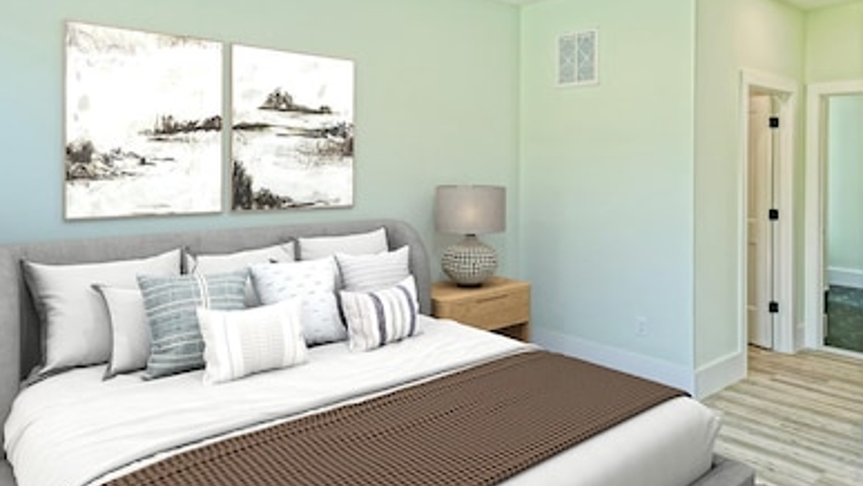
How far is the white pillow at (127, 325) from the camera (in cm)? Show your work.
Edges: (120, 286), (130, 373)
Actual size: about 35.9 cm
Size in pixels = sqrt((130 - 120)^2 + (373 - 286)^2) = 88 px
Focal length: about 640 px
Distance = focal length * actual size / size in pixels = 640 * 35.9 / 88 = 261.1 cm
